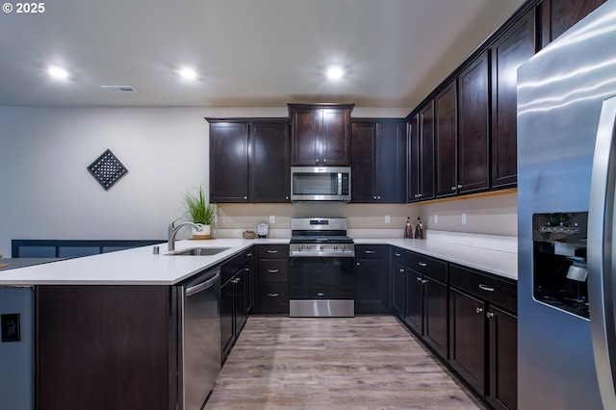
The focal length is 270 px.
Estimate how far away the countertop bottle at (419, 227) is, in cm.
371.4
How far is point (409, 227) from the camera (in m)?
3.789
